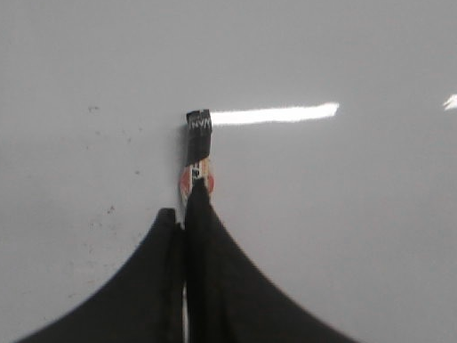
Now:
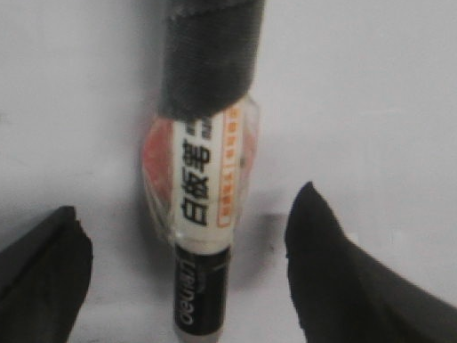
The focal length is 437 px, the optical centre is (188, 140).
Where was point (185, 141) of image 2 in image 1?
[193, 170]
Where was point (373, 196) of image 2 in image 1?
[257, 201]
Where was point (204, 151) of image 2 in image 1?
[198, 172]
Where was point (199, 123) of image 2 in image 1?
[196, 164]
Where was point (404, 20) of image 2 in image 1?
[253, 143]
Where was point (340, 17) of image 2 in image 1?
[235, 143]
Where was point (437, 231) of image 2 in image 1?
[282, 215]
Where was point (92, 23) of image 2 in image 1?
[167, 145]
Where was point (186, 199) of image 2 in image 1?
[193, 187]
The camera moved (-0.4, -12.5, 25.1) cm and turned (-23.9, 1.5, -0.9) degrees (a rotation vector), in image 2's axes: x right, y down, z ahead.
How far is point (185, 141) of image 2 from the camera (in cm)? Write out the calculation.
Match in image 1: (193, 170)
Lens distortion: small
Without the rotation = (193, 170) rotated by (23.9, -1.5, 0.9) degrees = (182, -19)
Disparity in y = -19 - 141 = -160 px
Pixels from centre = -19 - 140 = -159 px
Depth = (focal length * move down - pixels from centre * move ahead) / disparity = (437 * (-12.5) - (-159) * 25.1) / (-160) = (-5462.5 - (-3990.9)) / (-160) = -1471.6 / (-160) = 9.2 cm
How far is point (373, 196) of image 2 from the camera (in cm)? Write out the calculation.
Match in image 1: (257, 201)
Lens distortion: small
Without the rotation = (257, 201) rotated by (23.9, -1.5, 0.9) degrees = (248, 16)
Disparity in y = 16 - 196 = -180 px
Pixels from centre = 16 - 140 = -124 px
Depth = (focal length * move down - pixels from centre * move ahead) / disparity = (437 * (-12.5) - (-124) * 25.1) / (-180) = (-5462.5 - (-3112.4)) / (-180) = -2350.1 / (-180) = 13.1 cm
